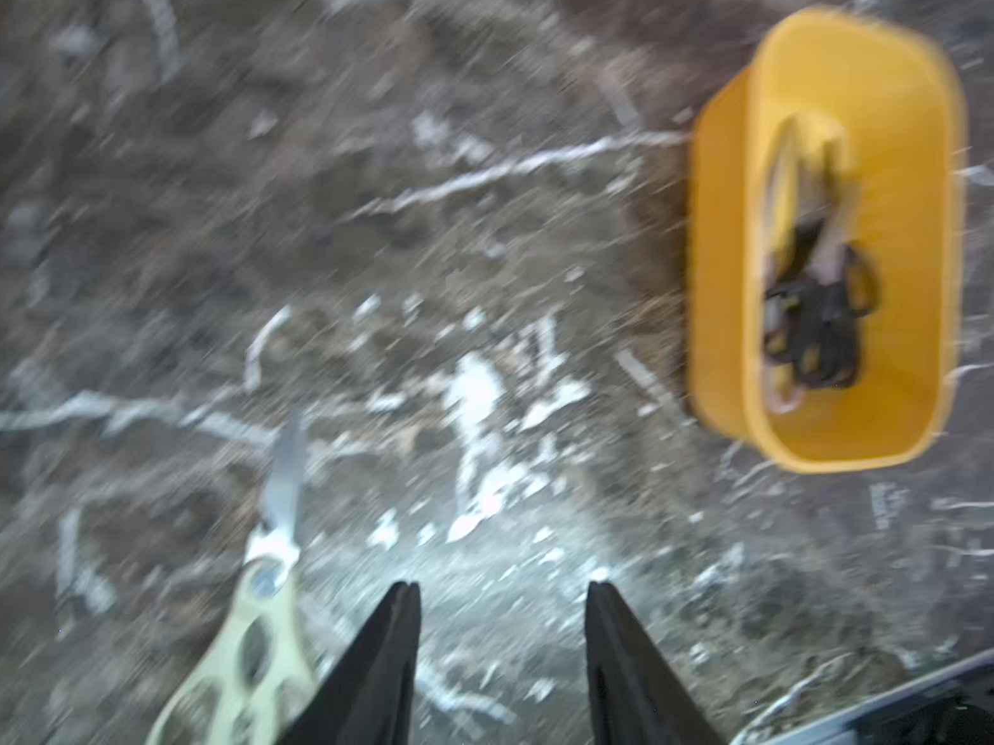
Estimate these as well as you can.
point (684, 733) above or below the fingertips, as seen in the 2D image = below
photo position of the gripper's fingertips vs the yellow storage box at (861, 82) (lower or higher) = lower
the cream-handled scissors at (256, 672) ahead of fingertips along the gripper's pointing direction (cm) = 6.7
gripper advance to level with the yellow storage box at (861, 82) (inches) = 10.7
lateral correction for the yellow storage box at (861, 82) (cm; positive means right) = 24.2
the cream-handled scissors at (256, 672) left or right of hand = left
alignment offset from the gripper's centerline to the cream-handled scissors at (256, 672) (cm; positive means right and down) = [-12.8, 14.6]
